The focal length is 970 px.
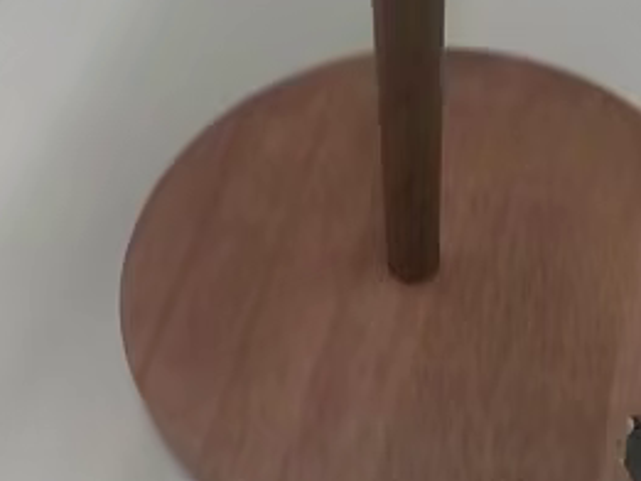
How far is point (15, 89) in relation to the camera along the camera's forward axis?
0.948ft

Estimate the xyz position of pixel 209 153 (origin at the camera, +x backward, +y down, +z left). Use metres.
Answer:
(-0.252, -0.022, 0.029)

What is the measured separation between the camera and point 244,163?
0.25 meters

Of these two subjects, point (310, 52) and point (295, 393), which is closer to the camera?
point (295, 393)

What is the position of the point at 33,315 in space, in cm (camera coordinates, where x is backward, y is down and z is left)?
(-24.0, 1.9, 7.3)

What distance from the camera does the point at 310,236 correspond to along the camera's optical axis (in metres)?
0.23

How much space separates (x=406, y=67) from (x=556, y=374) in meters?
0.07

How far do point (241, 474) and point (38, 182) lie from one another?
110mm

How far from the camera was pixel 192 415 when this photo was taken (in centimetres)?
21.1

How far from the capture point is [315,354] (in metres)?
0.22

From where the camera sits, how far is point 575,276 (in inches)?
8.68

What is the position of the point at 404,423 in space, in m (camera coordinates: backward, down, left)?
(-0.204, 0.039, -0.017)

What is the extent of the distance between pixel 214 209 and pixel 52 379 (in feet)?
0.19

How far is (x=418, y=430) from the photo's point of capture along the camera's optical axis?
0.20m

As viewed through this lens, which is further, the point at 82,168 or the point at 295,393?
the point at 82,168

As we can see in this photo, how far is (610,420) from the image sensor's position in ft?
0.66

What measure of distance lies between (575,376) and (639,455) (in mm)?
110

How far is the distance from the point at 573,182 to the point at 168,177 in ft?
0.32

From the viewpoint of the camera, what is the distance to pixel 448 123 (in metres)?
0.25
